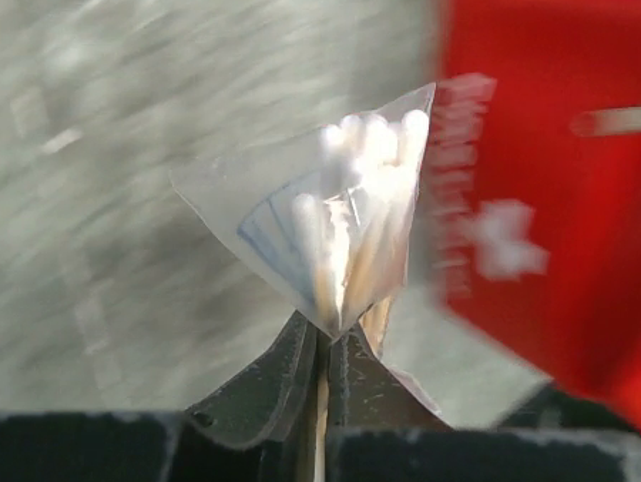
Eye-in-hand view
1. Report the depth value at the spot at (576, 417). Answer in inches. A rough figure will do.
18 inches
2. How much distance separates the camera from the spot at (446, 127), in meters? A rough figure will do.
0.26 meters
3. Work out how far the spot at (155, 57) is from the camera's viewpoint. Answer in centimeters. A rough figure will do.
26 centimeters
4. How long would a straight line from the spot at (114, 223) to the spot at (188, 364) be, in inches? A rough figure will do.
3 inches
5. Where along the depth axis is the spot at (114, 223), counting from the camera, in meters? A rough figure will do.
0.24 meters
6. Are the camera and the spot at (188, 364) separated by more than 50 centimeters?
no
